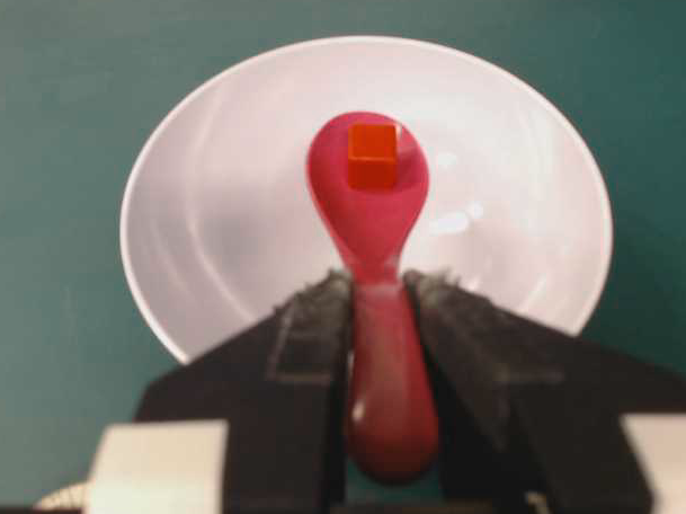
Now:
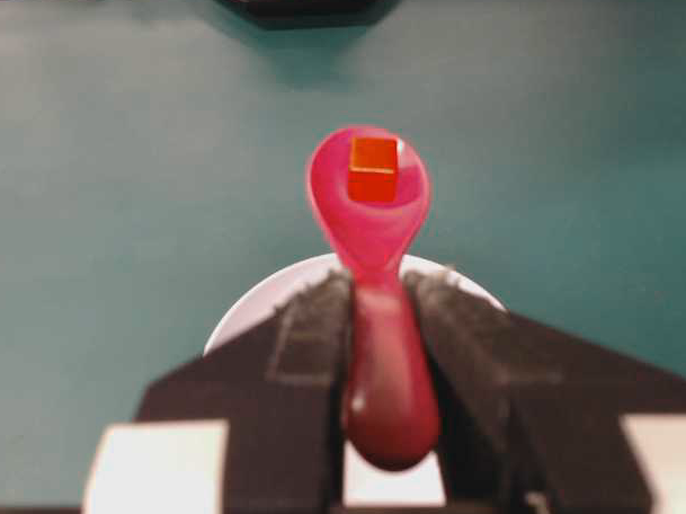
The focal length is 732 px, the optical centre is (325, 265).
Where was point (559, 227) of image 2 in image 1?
[585, 34]
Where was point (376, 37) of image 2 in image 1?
out of view
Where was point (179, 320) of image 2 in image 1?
[119, 160]
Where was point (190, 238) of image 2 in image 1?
[130, 67]
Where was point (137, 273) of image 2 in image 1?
[64, 109]
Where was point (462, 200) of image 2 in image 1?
[464, 10]
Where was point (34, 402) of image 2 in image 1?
out of view
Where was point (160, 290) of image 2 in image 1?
[93, 127]
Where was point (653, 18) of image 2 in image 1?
out of view
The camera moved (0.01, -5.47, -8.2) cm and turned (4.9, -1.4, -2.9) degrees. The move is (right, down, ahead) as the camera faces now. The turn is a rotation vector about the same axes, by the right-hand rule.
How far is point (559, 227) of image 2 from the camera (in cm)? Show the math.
Same point in image 1: (585, 34)
Lens distortion: small
With the camera's turn undone = (585, 34) rotated by (-4.9, 1.4, 2.9) degrees = (609, 113)
Shift in y = 113 - 227 = -114 px
Pixels from centre = 113 - 265 = -152 px
Depth = (focal length * move down - pixels from centre * move ahead) / shift = (732 * (-5.47) - (-152) * (-8.2)) / (-114) = (-4004.04 - 1246.4) / (-114) = -5250.44 / (-114) = 46.1 cm
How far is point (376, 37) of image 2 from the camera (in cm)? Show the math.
Same point in image 1: out of view, so can't triangulate
Estimated depth ≈ 58.0 cm
